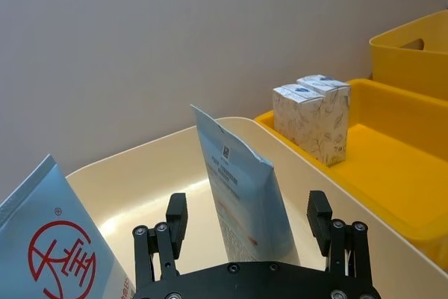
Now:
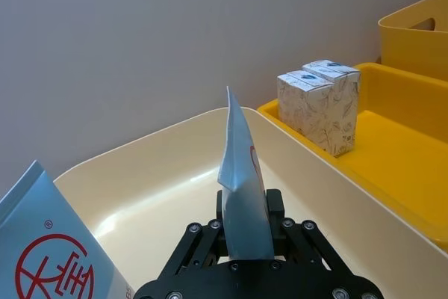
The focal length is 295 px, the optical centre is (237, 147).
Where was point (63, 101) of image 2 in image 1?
[70, 107]
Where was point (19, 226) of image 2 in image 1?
[33, 210]
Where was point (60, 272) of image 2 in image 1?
[67, 255]
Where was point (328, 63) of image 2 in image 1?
[321, 78]
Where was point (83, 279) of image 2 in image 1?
[86, 264]
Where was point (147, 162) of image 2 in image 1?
[147, 168]
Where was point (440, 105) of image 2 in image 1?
[426, 119]
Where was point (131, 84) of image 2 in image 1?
[135, 93]
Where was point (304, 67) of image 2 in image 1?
[298, 81]
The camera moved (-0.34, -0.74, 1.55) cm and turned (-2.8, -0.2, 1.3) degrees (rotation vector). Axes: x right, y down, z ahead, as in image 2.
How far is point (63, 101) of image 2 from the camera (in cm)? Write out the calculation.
Match in image 1: (70, 107)
Lens distortion: small
Without the rotation = (70, 107) rotated by (2.8, 0.2, -1.3) degrees = (69, 96)
Parallax in x = 69 − 63 = 6 px, too small to triangulate
Depth by eye ≈ 30.1 cm
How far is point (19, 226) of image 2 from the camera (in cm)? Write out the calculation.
Match in image 1: (33, 210)
Lens distortion: small
Without the rotation = (33, 210) rotated by (2.8, 0.2, -1.3) degrees = (38, 199)
Parallax in y = 199 − 226 = -27 px
Pixels from centre = 199 − 147 = 52 px
Depth = (focal length × move down − pixels from centre × move ahead) / parallax = (295 × (-0.74) − 52 × 1.55) / (-27) = (-218.3 − 80.6) / (-27) = -298.9 / (-27) = 11.1 cm
